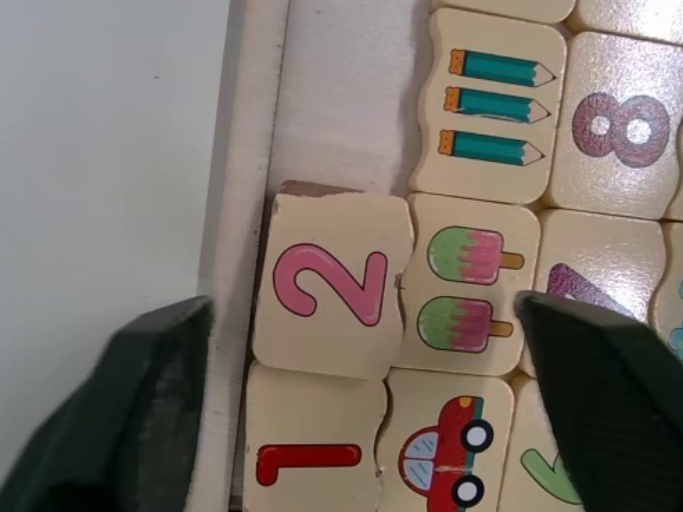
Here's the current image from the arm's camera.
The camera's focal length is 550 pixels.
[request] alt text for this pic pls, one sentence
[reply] Gripper fingers over cream puzzle tiles with colourful numbers and pictures, set beside the edge of a pale tray.
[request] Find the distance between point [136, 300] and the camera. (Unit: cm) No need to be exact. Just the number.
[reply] 11
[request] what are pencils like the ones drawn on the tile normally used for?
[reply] They're used for writing or drawing.
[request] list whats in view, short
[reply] Number and picture puzzle tiles, a pale tray, dark gripper fingers
